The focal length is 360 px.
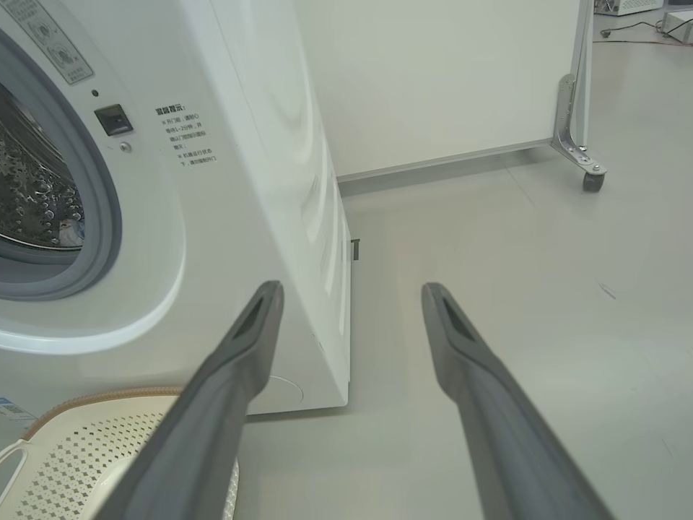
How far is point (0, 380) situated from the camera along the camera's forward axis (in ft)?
1.582

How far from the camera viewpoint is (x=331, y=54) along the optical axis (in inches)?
33.53

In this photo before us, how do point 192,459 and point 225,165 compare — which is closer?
point 192,459

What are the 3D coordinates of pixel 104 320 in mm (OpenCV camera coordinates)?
(-301, 74, 425)

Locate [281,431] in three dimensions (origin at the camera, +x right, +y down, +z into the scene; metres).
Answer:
(-0.104, 0.276, 0.549)

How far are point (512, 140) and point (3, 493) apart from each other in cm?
123.5

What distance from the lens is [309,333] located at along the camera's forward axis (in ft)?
1.387

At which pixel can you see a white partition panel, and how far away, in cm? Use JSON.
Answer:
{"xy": [453, 73], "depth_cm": 88.4}

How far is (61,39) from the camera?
0.253m

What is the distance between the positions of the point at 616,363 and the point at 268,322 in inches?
24.85

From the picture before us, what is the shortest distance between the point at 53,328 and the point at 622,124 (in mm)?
1509

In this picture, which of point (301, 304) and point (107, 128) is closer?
point (107, 128)

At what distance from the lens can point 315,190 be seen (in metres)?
0.535

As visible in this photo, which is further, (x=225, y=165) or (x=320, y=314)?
(x=320, y=314)

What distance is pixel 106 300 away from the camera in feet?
1.334

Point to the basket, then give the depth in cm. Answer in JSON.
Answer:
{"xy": [92, 448], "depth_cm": 51.1}

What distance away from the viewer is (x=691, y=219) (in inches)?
29.07

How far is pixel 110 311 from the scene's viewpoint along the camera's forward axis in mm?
417

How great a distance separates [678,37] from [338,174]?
1977 millimetres
